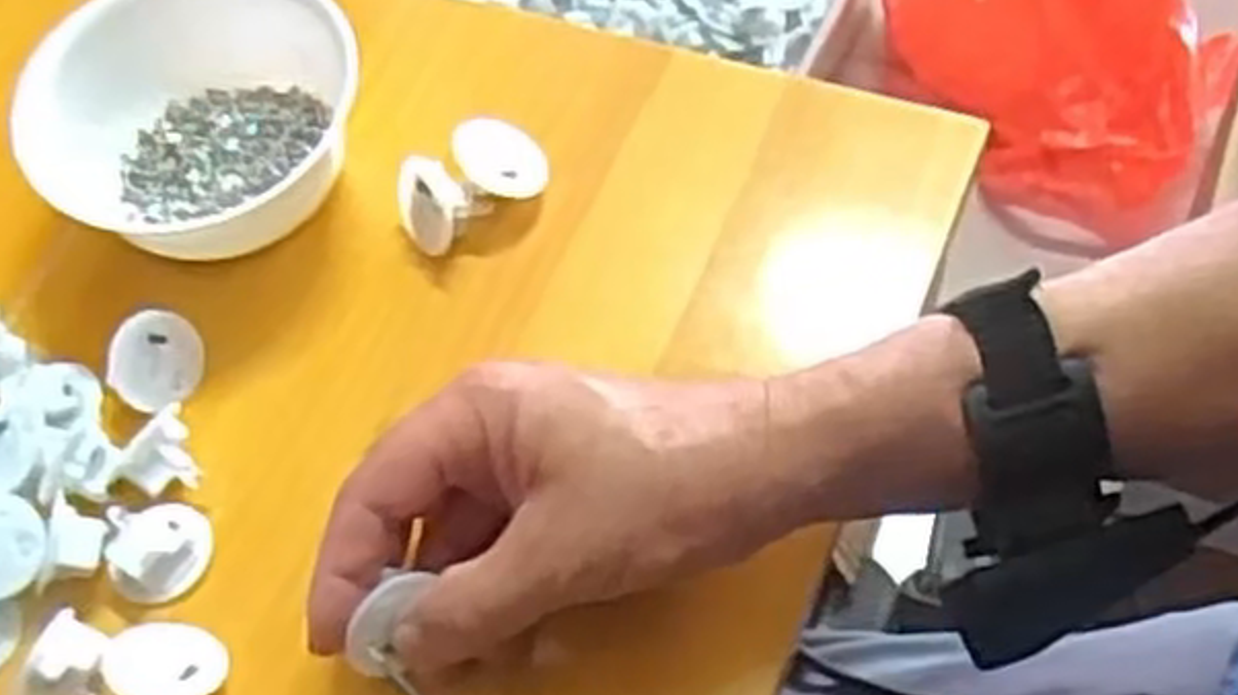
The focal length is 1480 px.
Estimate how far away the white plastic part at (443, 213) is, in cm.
51.9
